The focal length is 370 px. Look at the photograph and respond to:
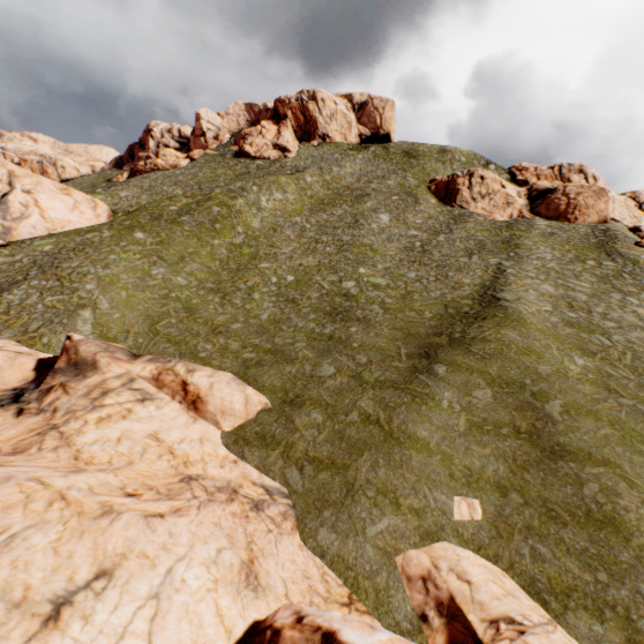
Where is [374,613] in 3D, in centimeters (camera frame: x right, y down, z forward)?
(153, 839, 1081)

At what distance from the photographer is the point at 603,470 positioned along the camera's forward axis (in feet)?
48.4

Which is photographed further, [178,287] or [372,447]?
[178,287]

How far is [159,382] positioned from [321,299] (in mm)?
15723

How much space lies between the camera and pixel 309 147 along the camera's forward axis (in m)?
74.1

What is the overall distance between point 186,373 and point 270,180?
126 feet

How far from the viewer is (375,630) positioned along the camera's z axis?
286 inches

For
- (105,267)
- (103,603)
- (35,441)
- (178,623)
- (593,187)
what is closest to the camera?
(103,603)

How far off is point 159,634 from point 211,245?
33.7 meters

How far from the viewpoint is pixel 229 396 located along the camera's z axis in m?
18.4

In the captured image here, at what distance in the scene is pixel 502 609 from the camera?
1034 cm

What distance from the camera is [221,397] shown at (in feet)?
60.2

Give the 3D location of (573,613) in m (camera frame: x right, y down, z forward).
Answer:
(7.21, 8.34, 10.56)

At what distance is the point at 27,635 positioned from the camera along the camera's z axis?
643 cm

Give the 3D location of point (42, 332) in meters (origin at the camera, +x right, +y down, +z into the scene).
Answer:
(-17.03, 0.62, 23.15)

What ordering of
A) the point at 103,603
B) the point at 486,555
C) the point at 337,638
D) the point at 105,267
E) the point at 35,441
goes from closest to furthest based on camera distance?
the point at 337,638
the point at 103,603
the point at 486,555
the point at 35,441
the point at 105,267

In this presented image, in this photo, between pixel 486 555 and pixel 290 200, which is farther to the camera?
pixel 290 200

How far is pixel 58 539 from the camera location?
308 inches

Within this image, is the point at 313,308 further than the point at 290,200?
No

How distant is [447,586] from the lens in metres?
11.1

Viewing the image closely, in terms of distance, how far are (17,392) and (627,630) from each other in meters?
24.0

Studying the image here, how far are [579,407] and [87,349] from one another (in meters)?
25.0

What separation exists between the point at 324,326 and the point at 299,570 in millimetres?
17588
